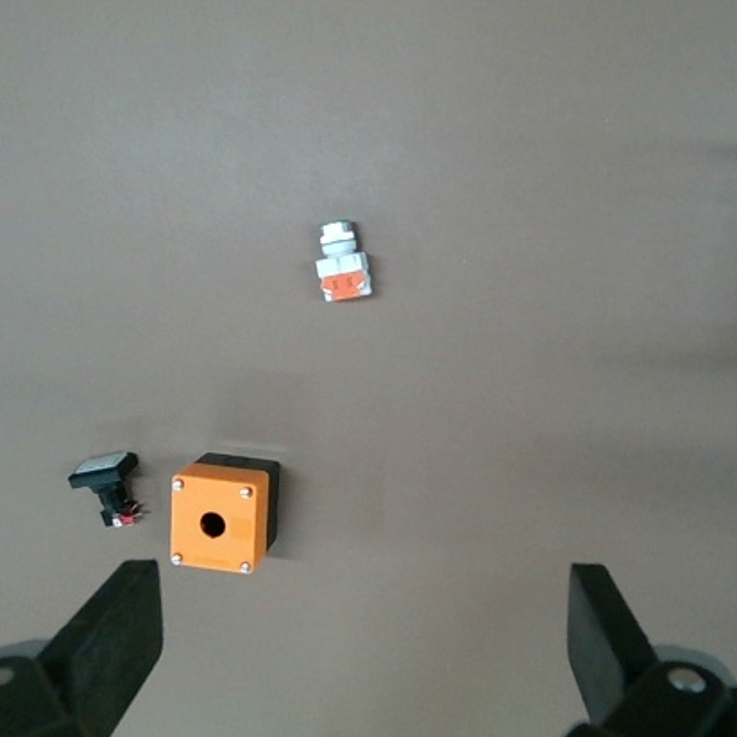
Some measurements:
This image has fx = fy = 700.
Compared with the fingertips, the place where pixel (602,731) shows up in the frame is lower.
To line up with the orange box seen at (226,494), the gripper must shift left.
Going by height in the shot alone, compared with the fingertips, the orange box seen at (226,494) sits higher.
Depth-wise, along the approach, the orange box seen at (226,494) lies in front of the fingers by 38.3 centimetres.
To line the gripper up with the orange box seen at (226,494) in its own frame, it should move 13.6 centimetres to the left and 9.5 centimetres down.
